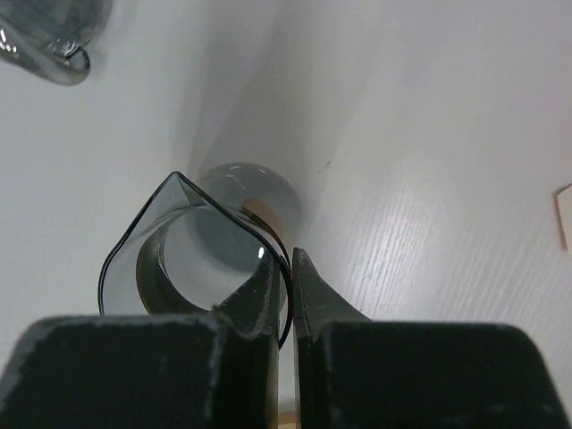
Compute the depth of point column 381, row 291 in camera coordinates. 25.6 cm
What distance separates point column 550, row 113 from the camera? 22.4 cm
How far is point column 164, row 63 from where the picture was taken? 24.5 cm
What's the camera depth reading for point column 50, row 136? 26.3 cm
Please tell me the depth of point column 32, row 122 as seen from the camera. 26.3 cm
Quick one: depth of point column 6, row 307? 29.3 cm
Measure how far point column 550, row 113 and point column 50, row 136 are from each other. 35.4 cm
